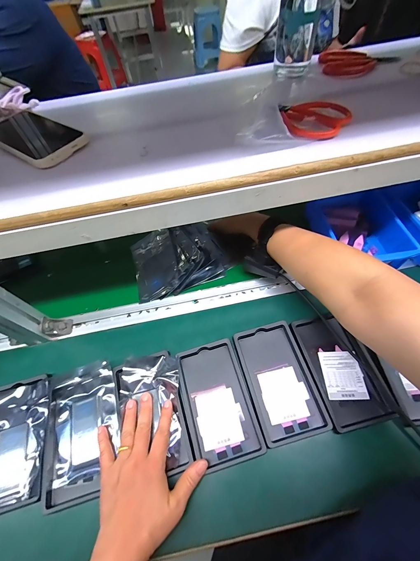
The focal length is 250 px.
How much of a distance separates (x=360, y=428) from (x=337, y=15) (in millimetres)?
1248

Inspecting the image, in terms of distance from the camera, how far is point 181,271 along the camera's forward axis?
1.491ft

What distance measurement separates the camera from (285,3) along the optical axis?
1.166ft

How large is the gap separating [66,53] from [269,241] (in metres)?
0.886

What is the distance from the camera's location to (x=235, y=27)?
0.750m

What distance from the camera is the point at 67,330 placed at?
43.7 centimetres

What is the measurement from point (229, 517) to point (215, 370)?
0.557 feet

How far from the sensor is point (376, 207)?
0.479 meters

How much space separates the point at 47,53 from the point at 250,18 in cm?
60.3

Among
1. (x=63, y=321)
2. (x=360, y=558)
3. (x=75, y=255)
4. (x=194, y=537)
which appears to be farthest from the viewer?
(x=75, y=255)

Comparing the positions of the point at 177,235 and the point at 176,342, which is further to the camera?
the point at 177,235

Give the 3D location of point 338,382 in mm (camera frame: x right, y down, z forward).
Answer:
(189, 150, 362)

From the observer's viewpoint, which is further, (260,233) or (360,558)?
(260,233)

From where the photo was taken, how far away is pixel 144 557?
0.250 m

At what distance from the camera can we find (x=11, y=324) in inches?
14.29

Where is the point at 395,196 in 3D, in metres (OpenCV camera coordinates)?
(0.347, -0.158, 0.462)

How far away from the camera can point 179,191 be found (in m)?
0.281

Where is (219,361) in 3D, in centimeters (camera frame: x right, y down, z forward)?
(1.5, 12.9, 39.2)

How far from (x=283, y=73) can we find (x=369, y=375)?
1.639 feet

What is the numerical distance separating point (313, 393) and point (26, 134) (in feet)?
2.280

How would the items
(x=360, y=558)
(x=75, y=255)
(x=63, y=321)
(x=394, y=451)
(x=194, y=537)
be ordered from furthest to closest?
(x=75, y=255)
(x=63, y=321)
(x=394, y=451)
(x=194, y=537)
(x=360, y=558)

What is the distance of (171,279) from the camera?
0.457m

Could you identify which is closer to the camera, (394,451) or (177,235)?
(394,451)
